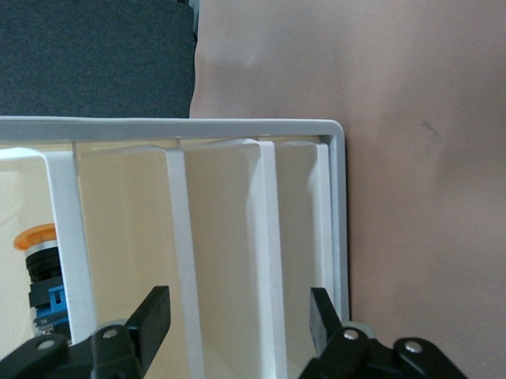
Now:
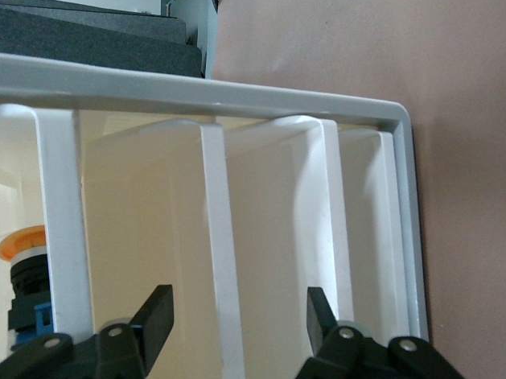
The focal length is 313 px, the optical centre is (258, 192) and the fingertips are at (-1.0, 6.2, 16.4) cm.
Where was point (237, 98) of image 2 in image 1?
[193, 131]
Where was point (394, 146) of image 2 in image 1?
[329, 156]
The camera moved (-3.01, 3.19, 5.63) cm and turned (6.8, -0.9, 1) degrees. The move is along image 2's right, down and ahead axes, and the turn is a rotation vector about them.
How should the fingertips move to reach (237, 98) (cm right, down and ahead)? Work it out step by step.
In image 1: (193, 131)
Lens distortion: small
Without the rotation = (193, 131) rotated by (-6.8, 0.9, -1) degrees = (198, 170)
Shift in y = 170 - 98 = 72 px
Pixels from centre = 170 - 192 = -22 px
Depth = (focal length * move down - pixels from centre * move ahead) / shift = (313 * 3.19 - (-22) * 5.63) / 72 = (998.47 - (-123.86)) / 72 = 1122.33 / 72 = 15.6 cm
Right of the camera = (x - centre x) * depth / focal length = (237 - 258) * 15.6 / 313 = -1.0 cm
Down from the camera = (y - centre y) * depth / focal length = (98 - 192) * 15.6 / 313 = -4.7 cm
From the fingertips = (right, down, depth) - fingertips = (-1.0, -4.7, 15.6) - (-1.0, 6.2, 16.4) = (0.0, -10.9, -0.8) cm
Between the fingers? no
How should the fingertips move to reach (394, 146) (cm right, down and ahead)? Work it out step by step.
In image 1: (329, 156)
Lens distortion: small
Without the rotation = (329, 156) rotated by (-6.8, 0.9, -1) degrees = (333, 192)
Shift in x = 333 - 394 = -61 px
Pixels from centre = 333 - 258 = 75 px
Depth = (focal length * move right - pixels from centre * move ahead) / shift = (313 * (-3.01) - 75 * 5.63) / (-61) = (-942.13 - 422.25) / (-61) = -1364.38 / (-61) = 22.4 cm
Right of the camera = (x - centre x) * depth / focal length = (394 - 258) * 22.4 / 313 = 9.7 cm
Down from the camera = (y - centre y) * depth / focal length = (146 - 192) * 22.4 / 313 = -3.3 cm
From the fingertips = (right, down, depth) - fingertips = (9.7, -3.3, 22.4) - (-1.0, 6.2, 16.4) = (10.7, -9.5, 6.0) cm
Between the fingers? no
